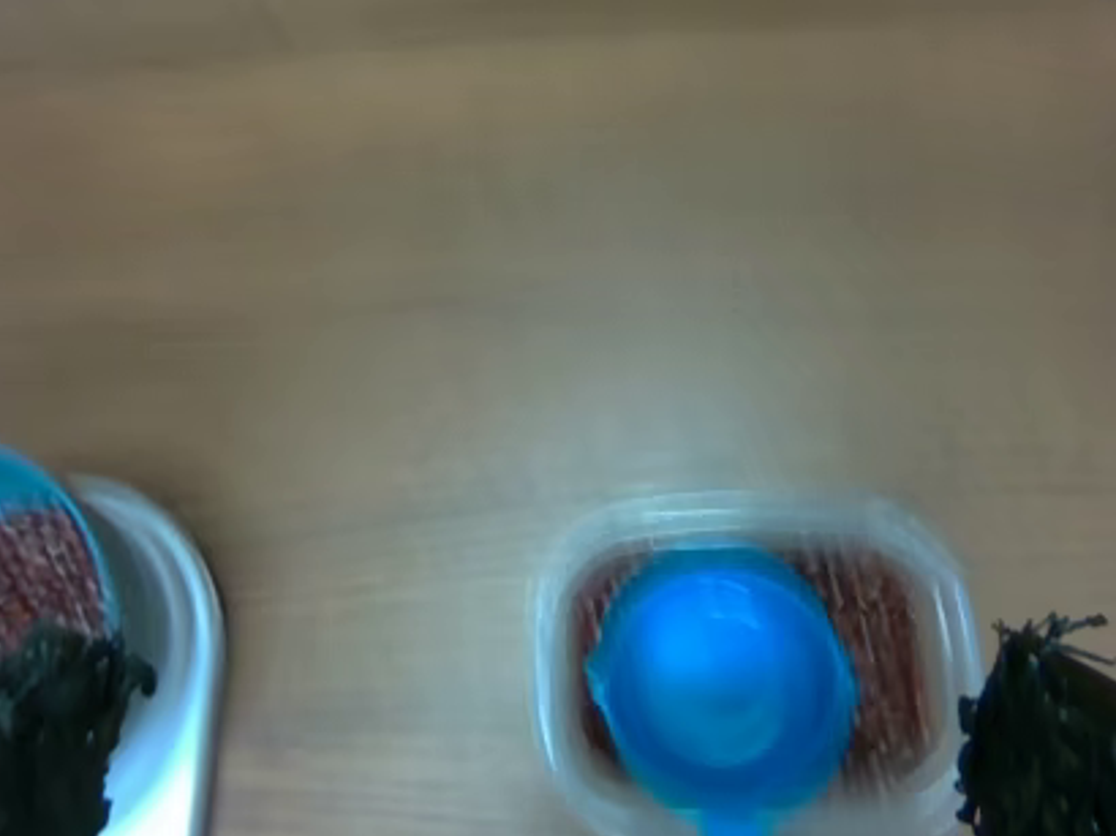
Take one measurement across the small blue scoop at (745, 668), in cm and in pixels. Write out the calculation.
Actual size ≈ 9.3 cm
Endpoints: (634, 776), (816, 600)
Apparent size = √((816 - 634)² + (776 - 600)²) = 253 px
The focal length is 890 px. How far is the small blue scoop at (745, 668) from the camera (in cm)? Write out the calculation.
Depth = focal length × actual size / apparent size = 890 × 9.3 / 253 = 32.7 cm
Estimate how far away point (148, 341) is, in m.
0.46
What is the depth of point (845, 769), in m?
0.33
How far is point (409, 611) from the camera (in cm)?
40.5
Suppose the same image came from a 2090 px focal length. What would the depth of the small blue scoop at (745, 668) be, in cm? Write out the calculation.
Depth = focal length × actual size / apparent size = 2090 × 9.3 / 253 = 76.8 cm
